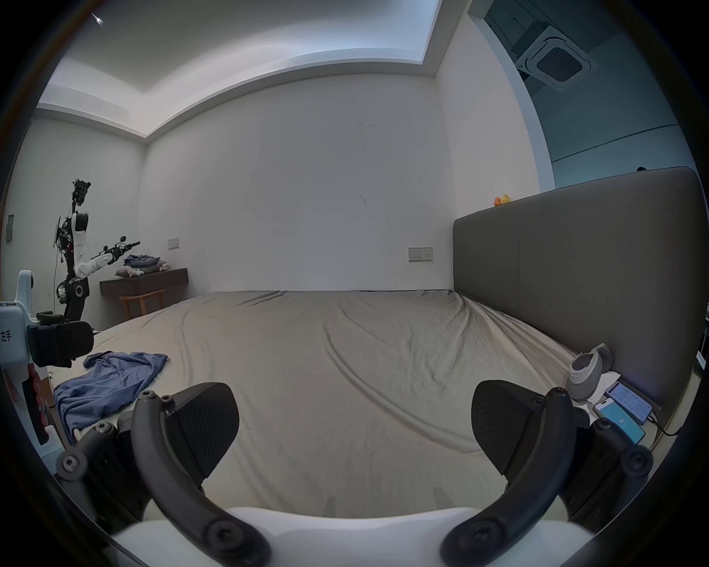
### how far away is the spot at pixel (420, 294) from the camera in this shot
The spot at pixel (420, 294) sits about 129 centimeters away.

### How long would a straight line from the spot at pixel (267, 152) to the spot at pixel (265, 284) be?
It comes to 103 centimeters.

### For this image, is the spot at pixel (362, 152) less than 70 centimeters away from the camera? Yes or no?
no

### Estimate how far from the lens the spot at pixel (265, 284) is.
About 149 centimeters from the camera.

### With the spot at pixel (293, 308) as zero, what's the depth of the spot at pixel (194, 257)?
Around 42 centimeters deeper.

